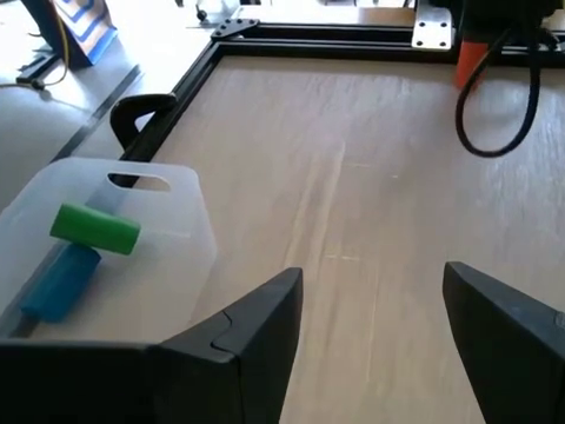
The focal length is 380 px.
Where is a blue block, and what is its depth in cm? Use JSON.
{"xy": [61, 283], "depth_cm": 29.9}
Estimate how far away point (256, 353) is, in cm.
6.3
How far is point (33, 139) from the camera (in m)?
1.909
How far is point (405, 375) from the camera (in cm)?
26.6
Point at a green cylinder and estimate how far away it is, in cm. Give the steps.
Location: (95, 227)
Endpoints: (91, 246), (100, 210)
Size in the image = sqrt((100 - 91)^2 + (246 - 210)^2) = 37 px
Physical size ≈ 3.0 cm
Distance from the camera = focal length * physical size / size in the image = 380 * 3.0 / 37 = 30.8 cm
